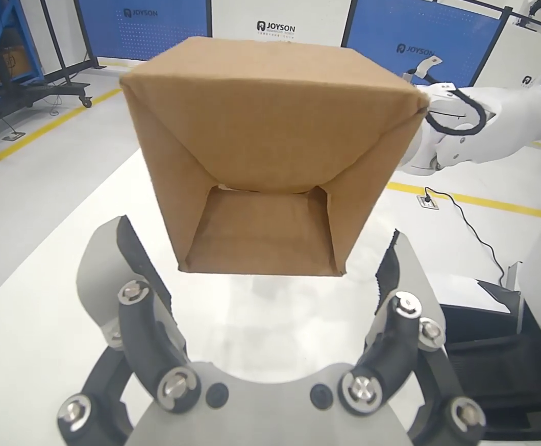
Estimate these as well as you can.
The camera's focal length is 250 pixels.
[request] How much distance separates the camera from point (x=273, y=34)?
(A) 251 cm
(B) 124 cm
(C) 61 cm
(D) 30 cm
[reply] (A) 251 cm
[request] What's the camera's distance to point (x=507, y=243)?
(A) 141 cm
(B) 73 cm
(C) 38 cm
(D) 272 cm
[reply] (A) 141 cm
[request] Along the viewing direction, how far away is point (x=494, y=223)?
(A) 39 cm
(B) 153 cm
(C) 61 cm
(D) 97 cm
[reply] (B) 153 cm
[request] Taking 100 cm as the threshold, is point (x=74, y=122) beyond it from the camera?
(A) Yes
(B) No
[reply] (A) Yes
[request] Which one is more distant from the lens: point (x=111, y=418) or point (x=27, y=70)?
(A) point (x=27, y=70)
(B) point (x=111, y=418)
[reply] (A) point (x=27, y=70)
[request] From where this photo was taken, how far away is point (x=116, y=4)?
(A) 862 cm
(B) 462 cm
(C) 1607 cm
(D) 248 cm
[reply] (D) 248 cm
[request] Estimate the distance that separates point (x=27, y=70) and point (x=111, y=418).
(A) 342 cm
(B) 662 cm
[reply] (A) 342 cm
